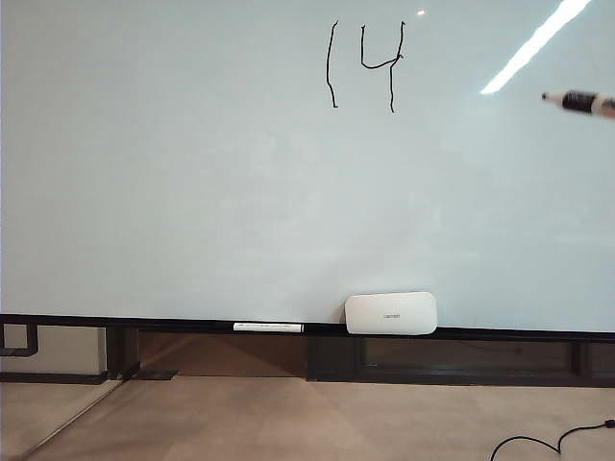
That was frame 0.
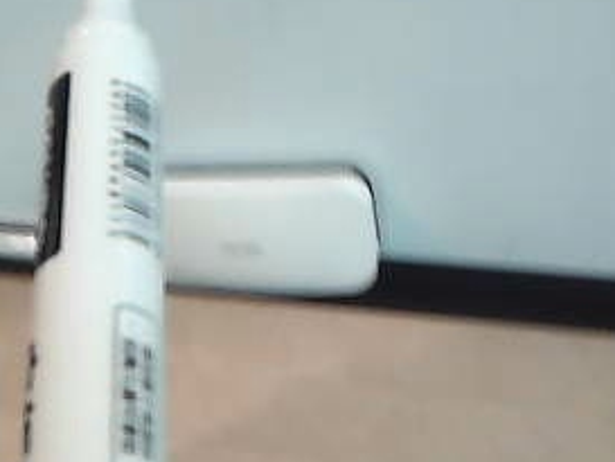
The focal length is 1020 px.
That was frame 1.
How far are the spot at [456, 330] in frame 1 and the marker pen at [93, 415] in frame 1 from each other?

About 144.2 cm.

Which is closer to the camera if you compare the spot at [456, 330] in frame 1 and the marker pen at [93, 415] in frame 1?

The marker pen at [93, 415] in frame 1.

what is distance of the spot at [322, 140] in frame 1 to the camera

About 49.7 cm.

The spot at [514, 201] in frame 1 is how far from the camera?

About 48.8 cm.

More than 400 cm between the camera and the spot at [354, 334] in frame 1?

No.

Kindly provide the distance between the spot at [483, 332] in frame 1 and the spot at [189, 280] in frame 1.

About 102.9 cm.

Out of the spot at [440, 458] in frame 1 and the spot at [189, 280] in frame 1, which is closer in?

The spot at [189, 280] in frame 1.

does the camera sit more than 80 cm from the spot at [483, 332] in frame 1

Yes.

